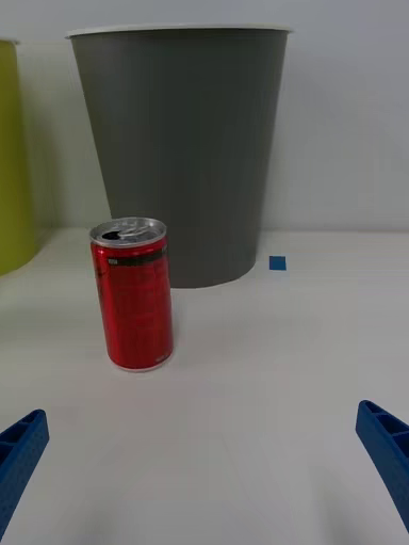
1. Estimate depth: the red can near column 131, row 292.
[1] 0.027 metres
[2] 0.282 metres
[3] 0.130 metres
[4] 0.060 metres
2
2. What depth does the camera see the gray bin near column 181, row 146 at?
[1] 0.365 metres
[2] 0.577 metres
1
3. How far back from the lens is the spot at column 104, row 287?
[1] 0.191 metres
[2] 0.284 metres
2
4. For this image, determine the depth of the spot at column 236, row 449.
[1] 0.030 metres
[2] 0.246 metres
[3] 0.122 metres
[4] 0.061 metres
2
